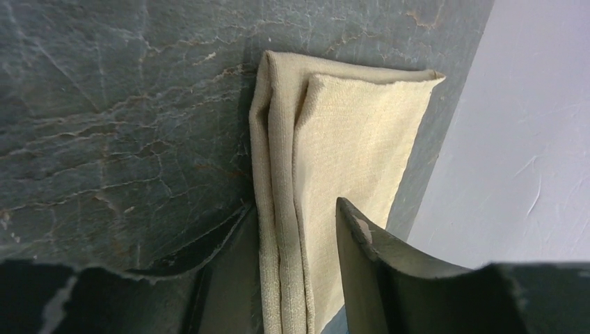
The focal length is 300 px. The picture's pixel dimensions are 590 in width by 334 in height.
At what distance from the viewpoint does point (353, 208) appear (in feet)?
0.414

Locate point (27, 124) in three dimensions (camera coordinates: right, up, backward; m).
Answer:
(-0.064, 0.010, -0.070)

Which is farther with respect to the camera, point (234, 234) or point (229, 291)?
point (234, 234)

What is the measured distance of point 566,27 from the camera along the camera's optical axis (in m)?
0.451

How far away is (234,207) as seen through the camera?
141mm

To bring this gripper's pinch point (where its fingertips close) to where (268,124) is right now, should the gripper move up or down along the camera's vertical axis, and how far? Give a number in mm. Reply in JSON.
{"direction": "up", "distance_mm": 37}

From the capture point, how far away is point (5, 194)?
0.072 meters

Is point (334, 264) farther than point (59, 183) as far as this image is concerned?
Yes

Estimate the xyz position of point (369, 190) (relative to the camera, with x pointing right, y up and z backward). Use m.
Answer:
(0.062, -0.020, -0.267)

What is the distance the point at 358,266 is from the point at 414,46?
0.235 meters

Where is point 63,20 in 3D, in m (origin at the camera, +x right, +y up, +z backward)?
(-0.055, 0.034, -0.069)

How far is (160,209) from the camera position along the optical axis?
108 millimetres

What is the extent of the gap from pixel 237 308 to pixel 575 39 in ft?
1.995

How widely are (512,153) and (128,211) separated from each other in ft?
1.909

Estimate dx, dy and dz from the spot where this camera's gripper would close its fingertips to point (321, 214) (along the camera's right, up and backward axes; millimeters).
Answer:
(17, -13, -51)

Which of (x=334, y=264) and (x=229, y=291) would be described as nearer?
(x=229, y=291)

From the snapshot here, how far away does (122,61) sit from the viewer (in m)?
0.082

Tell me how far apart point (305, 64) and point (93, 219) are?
102 millimetres

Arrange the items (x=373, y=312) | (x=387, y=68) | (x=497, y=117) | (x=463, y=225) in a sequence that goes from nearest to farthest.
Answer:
(x=373, y=312) < (x=387, y=68) < (x=497, y=117) < (x=463, y=225)

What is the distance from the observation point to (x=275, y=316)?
0.156 metres

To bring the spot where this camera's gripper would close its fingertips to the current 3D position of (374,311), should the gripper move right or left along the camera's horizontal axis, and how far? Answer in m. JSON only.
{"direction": "right", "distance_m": 0.017}

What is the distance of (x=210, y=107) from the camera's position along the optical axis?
0.111 meters

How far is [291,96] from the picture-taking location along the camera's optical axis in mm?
134

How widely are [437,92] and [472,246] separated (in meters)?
0.332

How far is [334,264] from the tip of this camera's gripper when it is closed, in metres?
0.110

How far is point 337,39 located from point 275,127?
67 millimetres

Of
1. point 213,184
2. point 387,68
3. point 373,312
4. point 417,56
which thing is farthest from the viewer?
point 417,56
